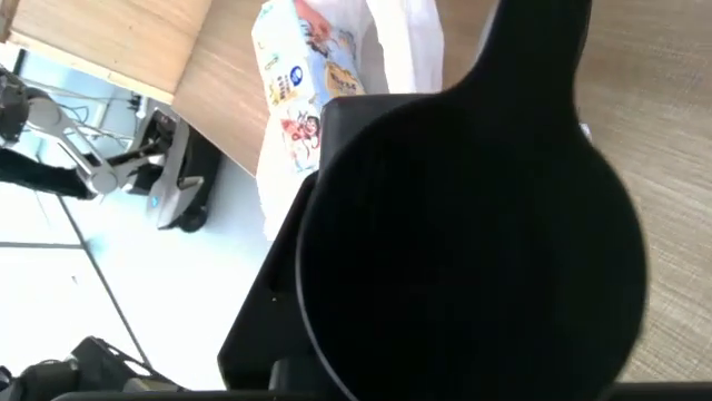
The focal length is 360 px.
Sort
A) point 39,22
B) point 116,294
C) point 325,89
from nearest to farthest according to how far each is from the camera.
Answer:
point 325,89, point 39,22, point 116,294

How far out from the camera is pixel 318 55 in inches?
15.36

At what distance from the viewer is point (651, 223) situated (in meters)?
0.284

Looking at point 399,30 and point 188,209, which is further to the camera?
point 188,209

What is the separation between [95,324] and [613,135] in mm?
2575

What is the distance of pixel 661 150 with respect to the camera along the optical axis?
0.287 metres

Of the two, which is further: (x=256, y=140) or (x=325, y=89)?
(x=256, y=140)

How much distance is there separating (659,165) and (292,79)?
1.122 ft

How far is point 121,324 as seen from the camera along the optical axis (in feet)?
6.983

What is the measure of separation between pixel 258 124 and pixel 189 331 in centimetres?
154.6

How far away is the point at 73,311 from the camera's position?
6.792ft

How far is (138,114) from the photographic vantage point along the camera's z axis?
211.4cm

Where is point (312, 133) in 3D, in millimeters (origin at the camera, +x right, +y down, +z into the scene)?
(-43, -64, 355)

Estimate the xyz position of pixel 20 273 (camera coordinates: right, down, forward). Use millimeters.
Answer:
(-1958, 432, 2097)

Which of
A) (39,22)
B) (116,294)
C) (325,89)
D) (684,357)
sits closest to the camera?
(684,357)

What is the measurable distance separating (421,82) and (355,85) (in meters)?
0.123

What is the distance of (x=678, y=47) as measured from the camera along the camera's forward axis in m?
0.291

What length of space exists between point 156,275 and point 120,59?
164.1 centimetres

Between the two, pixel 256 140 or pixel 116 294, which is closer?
pixel 256 140

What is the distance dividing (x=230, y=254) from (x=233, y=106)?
1.131m

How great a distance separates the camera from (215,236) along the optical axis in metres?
1.700

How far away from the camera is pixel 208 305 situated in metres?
1.683

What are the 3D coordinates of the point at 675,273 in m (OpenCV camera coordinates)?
(0.239, 0.056, 0.272)
